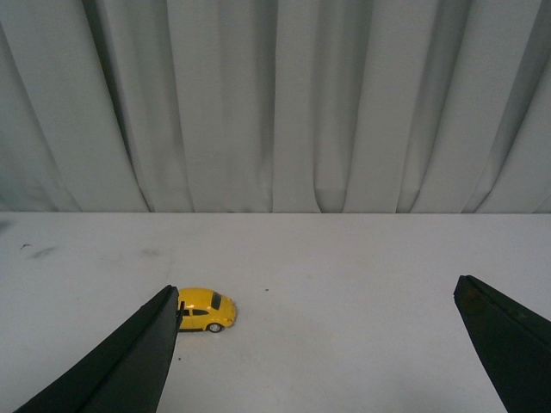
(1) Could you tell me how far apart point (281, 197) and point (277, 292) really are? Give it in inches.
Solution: 6.7 inches
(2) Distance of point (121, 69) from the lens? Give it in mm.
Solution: 450 millimetres
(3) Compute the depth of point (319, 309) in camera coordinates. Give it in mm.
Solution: 437 millimetres
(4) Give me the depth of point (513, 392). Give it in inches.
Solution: 3.1 inches
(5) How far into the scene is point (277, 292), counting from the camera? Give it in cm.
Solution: 46.4 centimetres
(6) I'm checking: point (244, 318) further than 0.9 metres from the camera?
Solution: no
